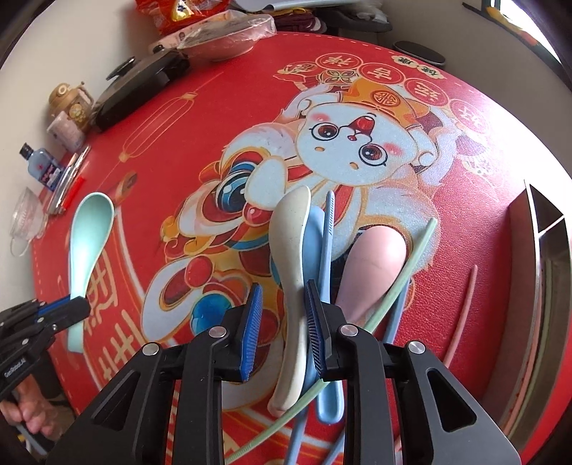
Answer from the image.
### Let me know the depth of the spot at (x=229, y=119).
roughly 228 mm

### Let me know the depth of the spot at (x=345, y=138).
roughly 188 mm

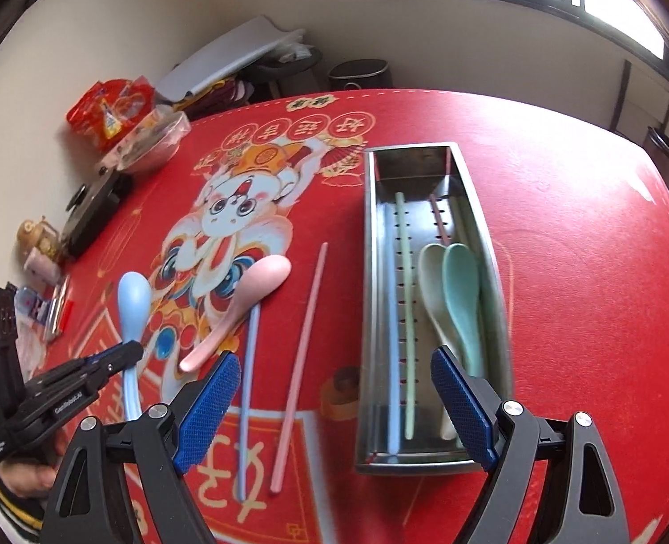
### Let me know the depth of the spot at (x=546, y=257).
roughly 199 mm

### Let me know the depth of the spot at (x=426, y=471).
roughly 117 mm

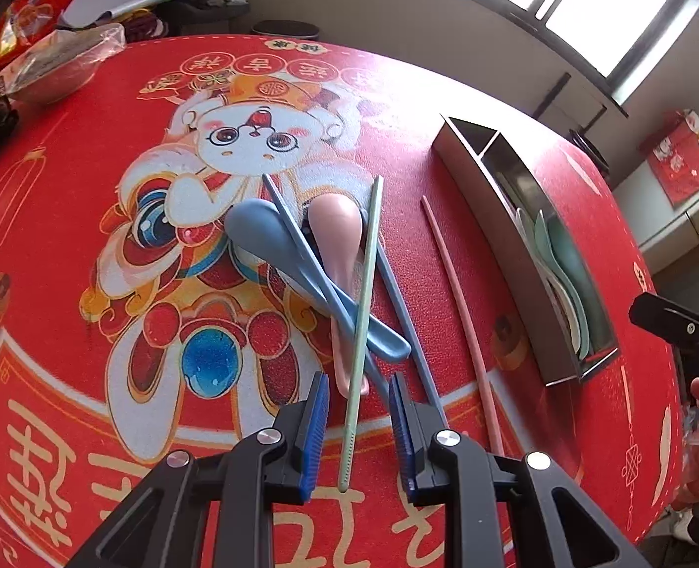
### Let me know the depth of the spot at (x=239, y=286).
roughly 174 mm

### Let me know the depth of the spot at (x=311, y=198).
roughly 219 mm

